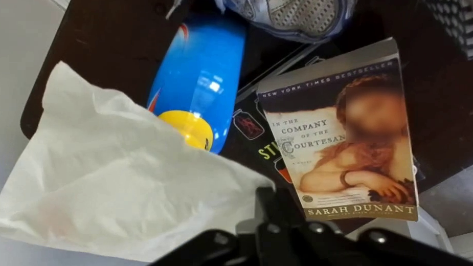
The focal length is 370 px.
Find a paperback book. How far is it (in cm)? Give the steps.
Location: (338, 139)
Endpoints: (287, 168), (408, 127)
Span in the image = √((408 − 287)² + (168 − 127)²) = 128 px
Physical span ≈ 13.1 cm
Depth = focal length × physical span ÷ span in the image = 370 × 13.1 ÷ 128 = 37.9 cm
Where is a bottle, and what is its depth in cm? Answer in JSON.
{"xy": [206, 72], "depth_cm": 30.7}
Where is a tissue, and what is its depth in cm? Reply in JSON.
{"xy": [124, 179], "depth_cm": 19.7}
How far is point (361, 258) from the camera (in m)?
0.103
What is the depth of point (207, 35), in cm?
32.8
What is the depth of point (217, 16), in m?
0.352
